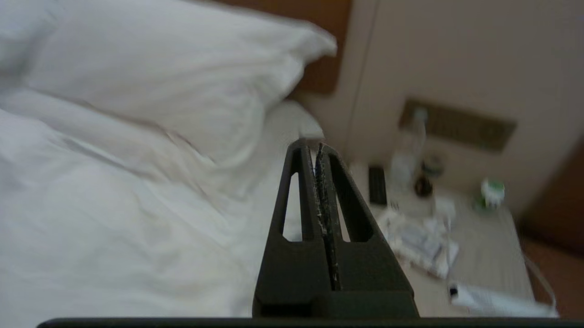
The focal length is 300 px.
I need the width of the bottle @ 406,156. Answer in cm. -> Approx. 6.4 cm
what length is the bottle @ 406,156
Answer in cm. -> Approx. 22.4 cm
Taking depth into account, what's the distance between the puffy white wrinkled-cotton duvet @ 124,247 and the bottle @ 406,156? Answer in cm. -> Approx. 65.2 cm
